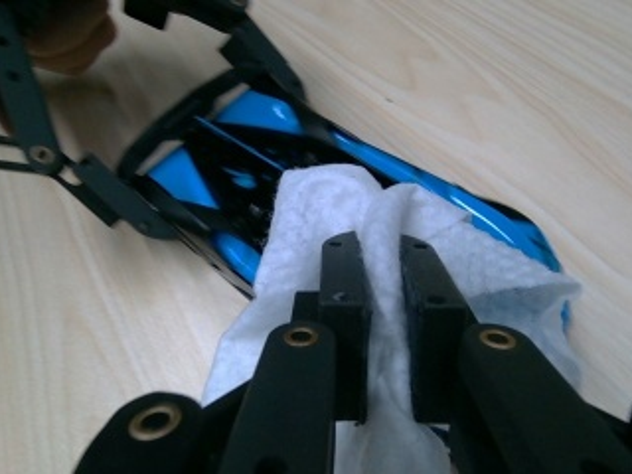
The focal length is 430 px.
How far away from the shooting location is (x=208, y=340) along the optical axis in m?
0.143

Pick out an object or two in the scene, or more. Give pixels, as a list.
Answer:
- folded white wipe [326, 208]

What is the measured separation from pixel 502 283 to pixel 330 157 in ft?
0.238

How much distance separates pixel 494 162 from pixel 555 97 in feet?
0.144

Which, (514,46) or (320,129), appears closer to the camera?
(320,129)

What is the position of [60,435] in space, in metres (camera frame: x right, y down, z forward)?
(-0.079, 0.062, 0.135)

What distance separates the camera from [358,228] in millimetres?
95

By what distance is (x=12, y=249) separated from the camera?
0.593ft

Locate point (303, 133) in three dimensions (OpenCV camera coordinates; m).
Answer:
(-0.004, -0.036, 0.150)

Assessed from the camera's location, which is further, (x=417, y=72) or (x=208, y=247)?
(x=417, y=72)

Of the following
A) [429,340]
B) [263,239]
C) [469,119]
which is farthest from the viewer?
[469,119]

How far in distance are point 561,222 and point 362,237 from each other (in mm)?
87

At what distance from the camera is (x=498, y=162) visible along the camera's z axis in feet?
0.524

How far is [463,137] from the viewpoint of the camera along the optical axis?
17.0cm

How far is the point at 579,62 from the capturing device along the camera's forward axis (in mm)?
180

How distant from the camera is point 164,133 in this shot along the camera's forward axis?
0.156m

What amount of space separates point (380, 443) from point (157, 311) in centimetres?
10.3

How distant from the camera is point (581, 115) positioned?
16.5 cm
